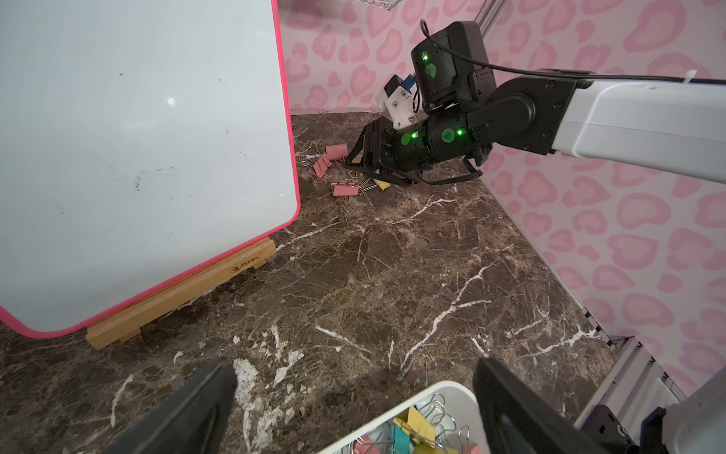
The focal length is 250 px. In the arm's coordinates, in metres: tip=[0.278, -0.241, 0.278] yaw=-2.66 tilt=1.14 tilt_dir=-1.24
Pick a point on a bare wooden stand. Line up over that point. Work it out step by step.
Bare wooden stand: pixel (119, 327)
Going straight down, the gripper lands at: (287, 412)
Error right in the image ≈ -0.173 m
Error up in the image ≈ 0.060 m
Image right, in the arm's axes = (cos(yaw), sin(yaw)) = (cos(-2.66), sin(-2.66)) = (-0.886, -0.463)
Image up, in the arm's axes = (-sin(yaw), cos(yaw)) = (0.463, -0.886)
Move = error right × image right + error up × image up = -0.173 × (-0.886, -0.463) + 0.060 × (0.463, -0.886) = (0.181, 0.027) m
Goal = tip + move = (0.278, -0.241) + (0.181, 0.027) = (0.459, -0.214) m
Length of the move = √(0.181² + 0.027²) = 0.183 m
Lined up before moving (within 0.02 m)? 0.183 ≥ 0.02, so no
